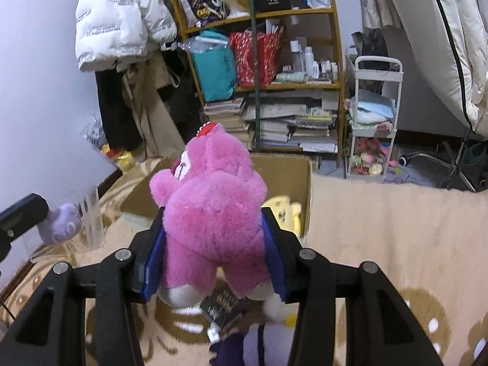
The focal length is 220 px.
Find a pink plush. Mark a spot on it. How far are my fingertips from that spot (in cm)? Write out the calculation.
Where the fingertips would meet: pixel (216, 216), depth ≈ 12.9 cm
Pink plush: pixel (213, 192), depth ≈ 10.1 cm
Forward = object depth - fingertip depth = 10.1 - 12.9 = -2.8 cm
Right of the fingertips ≈ -0.2 cm
Down from the fingertips ≈ -2.0 cm
Straight-line distance = √(forward² + right² + down²) = √((-2.8)² + (-0.2)² + (-2.0)²) = 3.4 cm
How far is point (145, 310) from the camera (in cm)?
25.0
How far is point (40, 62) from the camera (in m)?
0.80
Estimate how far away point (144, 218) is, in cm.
25.3
